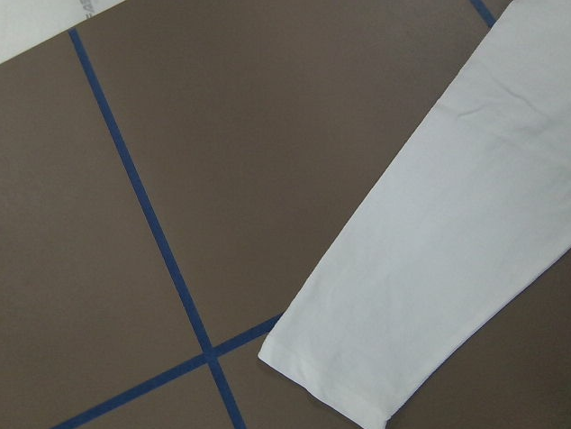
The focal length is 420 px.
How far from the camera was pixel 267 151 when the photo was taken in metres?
0.424

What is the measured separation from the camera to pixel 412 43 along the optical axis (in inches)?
17.10

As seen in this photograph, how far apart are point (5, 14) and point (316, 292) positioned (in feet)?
1.911

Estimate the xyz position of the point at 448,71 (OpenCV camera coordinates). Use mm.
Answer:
(164, -145, 425)

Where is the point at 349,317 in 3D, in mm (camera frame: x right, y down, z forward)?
(59, 94, 383)

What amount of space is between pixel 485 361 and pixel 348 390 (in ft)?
0.400

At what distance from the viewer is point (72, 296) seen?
41.1cm

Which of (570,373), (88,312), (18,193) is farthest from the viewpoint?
(18,193)

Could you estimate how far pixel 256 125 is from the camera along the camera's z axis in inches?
16.95

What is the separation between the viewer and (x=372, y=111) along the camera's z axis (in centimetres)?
42.3

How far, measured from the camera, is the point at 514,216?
0.387 metres

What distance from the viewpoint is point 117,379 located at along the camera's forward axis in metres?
0.390

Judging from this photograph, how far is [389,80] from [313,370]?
29.3 cm

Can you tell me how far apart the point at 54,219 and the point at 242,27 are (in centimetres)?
28.4

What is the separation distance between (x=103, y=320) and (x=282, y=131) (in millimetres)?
256

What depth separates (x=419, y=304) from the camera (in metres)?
0.380

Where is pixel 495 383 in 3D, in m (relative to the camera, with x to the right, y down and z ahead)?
(0.182, 0.146, 0.360)

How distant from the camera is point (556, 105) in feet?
1.328

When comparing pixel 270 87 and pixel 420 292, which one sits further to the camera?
pixel 270 87

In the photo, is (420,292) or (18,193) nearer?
(420,292)

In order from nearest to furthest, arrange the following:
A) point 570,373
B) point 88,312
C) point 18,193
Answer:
1. point 570,373
2. point 88,312
3. point 18,193

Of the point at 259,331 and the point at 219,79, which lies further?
the point at 219,79

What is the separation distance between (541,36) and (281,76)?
26.5 centimetres
